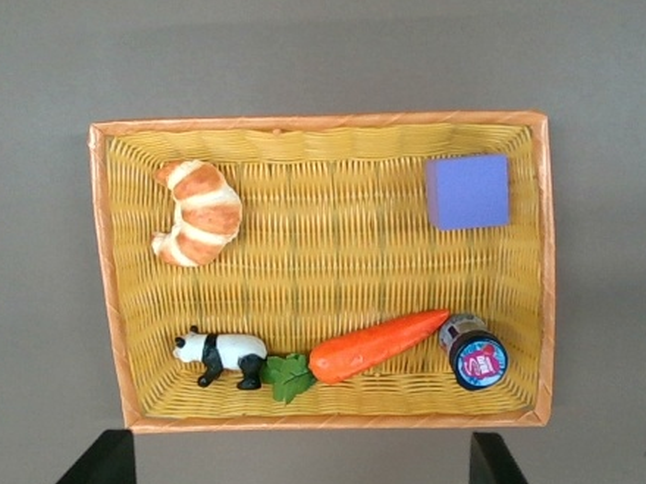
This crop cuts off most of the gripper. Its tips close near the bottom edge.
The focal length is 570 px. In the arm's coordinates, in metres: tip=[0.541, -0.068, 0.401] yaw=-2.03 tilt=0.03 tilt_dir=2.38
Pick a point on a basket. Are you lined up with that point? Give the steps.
Basket: pixel (338, 253)
Where the gripper would land: (331, 268)
Gap right in the image ≈ 0.008 m
Gap up in the image ≈ 0.015 m
Image right, in the arm's axes = (cos(yaw), sin(yaw)) = (cos(-2.03), sin(-2.03)) = (-0.443, -0.896)
Image up, in the arm's axes = (-sin(yaw), cos(yaw)) = (0.896, -0.443)
Move = gap right × image right + gap up × image up = 0.008 × (-0.443, -0.896) + 0.015 × (0.896, -0.443) = (0.010, -0.014) m
Goal = tip + move = (0.541, -0.068) + (0.010, -0.014) = (0.551, -0.082) m
Distance to move = √(0.010² + (-0.014)²) = 0.017 m
Lined up (within 0.02 m)? 0.017 < 0.02, so yes
